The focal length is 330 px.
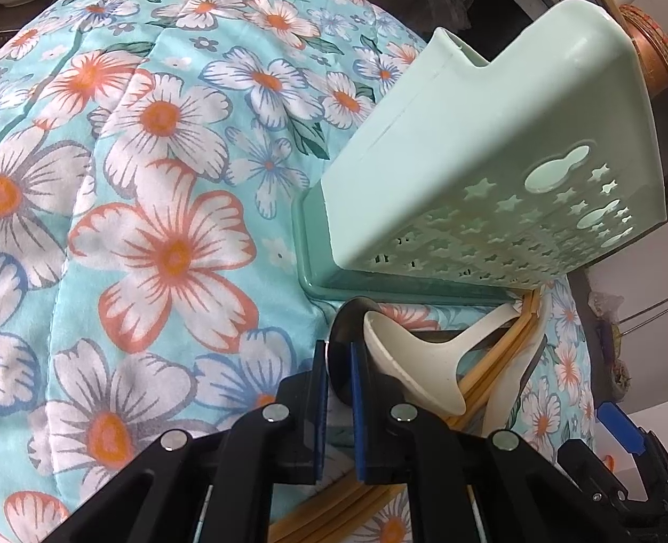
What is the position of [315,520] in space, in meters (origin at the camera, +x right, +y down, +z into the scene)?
(-0.007, 0.090, 0.094)

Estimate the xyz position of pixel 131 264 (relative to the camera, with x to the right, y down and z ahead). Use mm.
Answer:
(-69, -2, 97)

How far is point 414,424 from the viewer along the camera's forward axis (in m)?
0.072

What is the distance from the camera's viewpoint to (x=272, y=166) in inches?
5.89

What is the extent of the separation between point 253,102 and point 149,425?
15.2 cm

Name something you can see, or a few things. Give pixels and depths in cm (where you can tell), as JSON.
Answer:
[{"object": "mint-green utensil holder", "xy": [471, 170], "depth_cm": 8.1}, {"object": "cream soup spoon", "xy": [391, 351]}]

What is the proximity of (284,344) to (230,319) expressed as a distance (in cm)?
2.3

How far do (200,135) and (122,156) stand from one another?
0.120 feet

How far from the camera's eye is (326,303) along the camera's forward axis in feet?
0.452

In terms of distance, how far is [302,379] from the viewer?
97 mm

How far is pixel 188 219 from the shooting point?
0.110 metres

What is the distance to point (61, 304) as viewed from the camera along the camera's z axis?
0.258 feet

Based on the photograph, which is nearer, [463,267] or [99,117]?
[99,117]

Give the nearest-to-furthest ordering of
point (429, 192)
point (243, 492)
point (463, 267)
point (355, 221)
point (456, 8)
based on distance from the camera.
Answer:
1. point (243, 492)
2. point (429, 192)
3. point (355, 221)
4. point (463, 267)
5. point (456, 8)

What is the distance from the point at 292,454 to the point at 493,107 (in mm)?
97

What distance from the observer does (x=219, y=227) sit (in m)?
0.117

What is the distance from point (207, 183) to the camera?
12.2 cm

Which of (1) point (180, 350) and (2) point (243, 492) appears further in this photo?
(1) point (180, 350)
